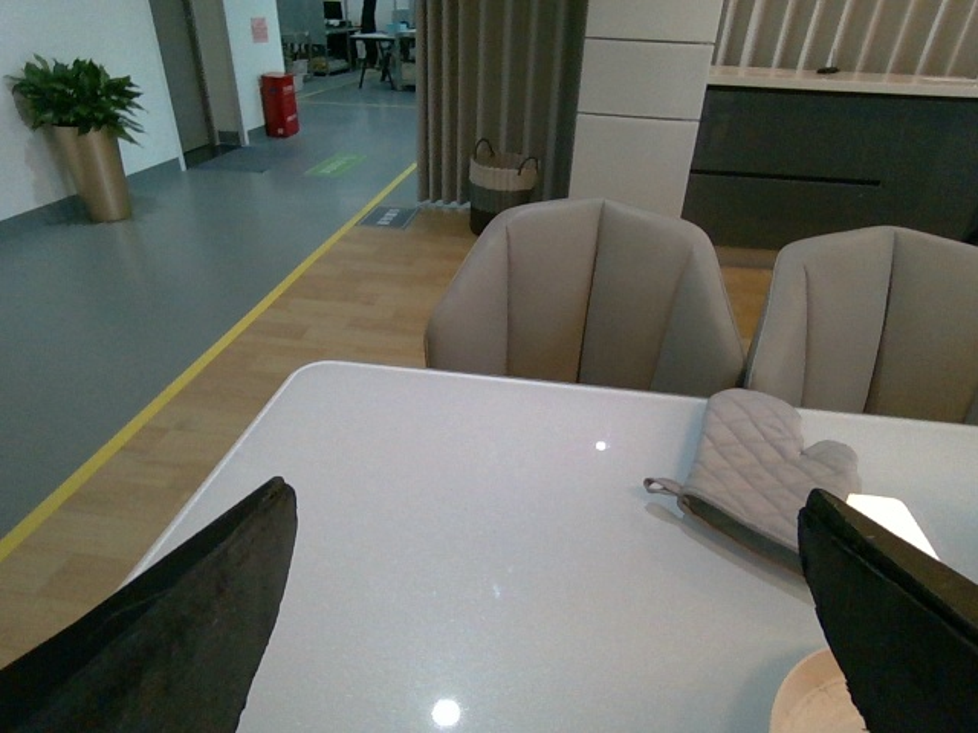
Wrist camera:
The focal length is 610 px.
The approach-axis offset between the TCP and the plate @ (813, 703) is 16.8 centimetres.
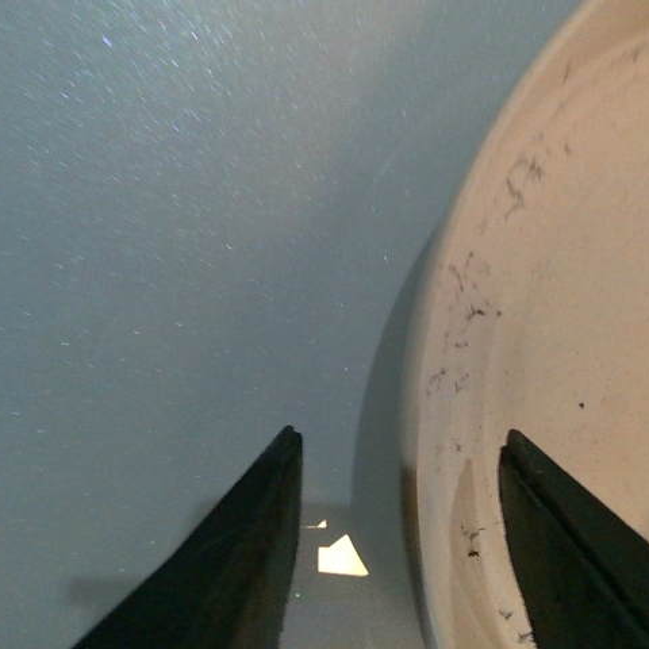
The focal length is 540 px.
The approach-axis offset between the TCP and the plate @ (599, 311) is 3.5 centimetres.
